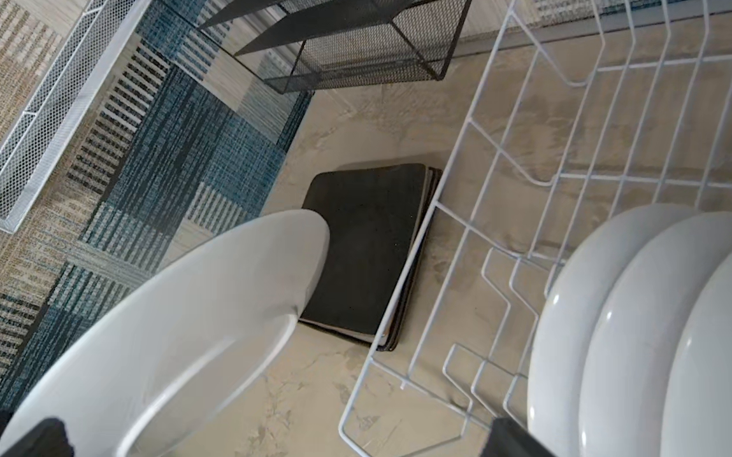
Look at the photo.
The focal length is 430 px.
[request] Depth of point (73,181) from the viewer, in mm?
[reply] ~590 millimeters
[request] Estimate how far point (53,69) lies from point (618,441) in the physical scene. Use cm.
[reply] ~69.2 centimeters
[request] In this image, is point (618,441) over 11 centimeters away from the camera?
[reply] yes
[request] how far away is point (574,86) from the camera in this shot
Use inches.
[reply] ~20.0 inches
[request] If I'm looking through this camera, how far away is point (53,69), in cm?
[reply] ~52.3 centimeters
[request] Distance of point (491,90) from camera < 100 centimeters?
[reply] yes
